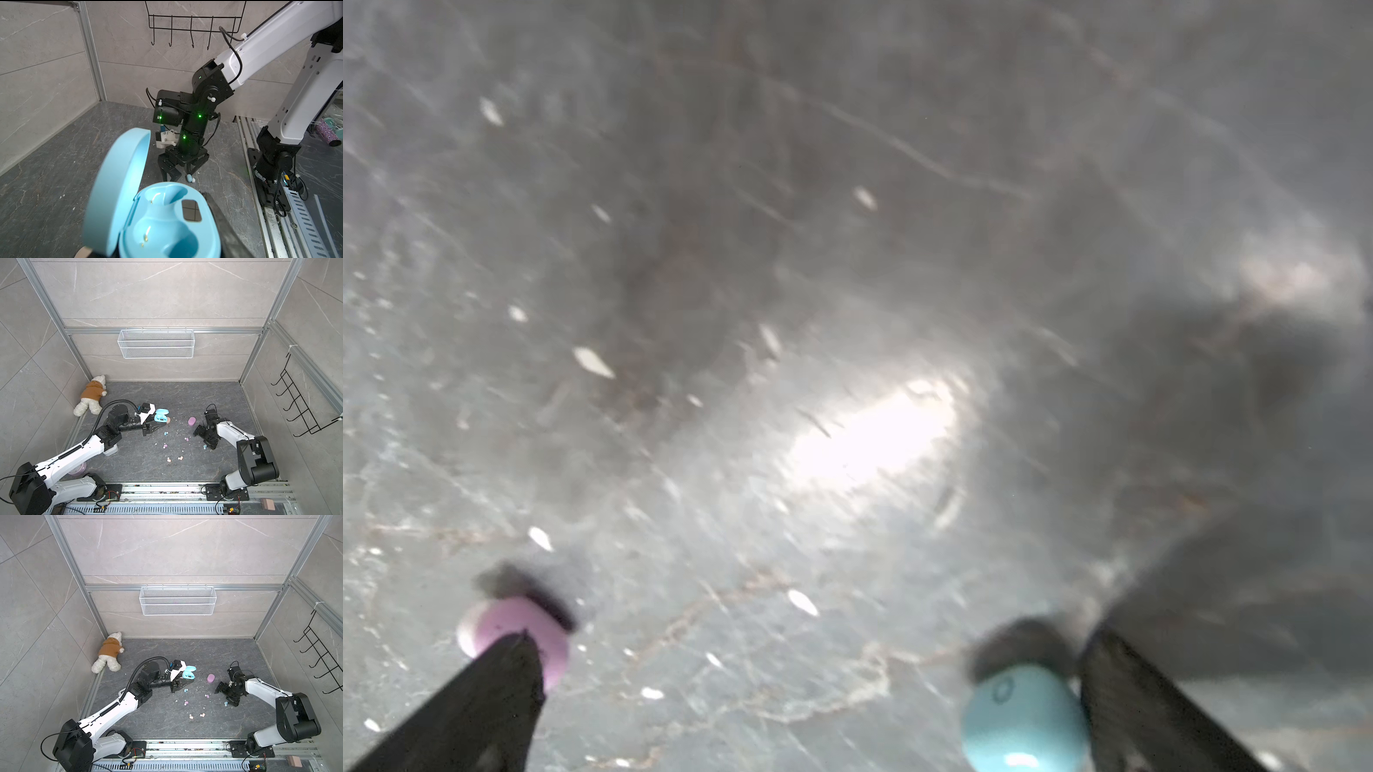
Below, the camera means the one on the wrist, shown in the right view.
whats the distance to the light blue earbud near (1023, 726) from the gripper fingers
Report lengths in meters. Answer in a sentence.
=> Right now, the light blue earbud near (1023, 726) is 0.036 metres from the gripper tips.
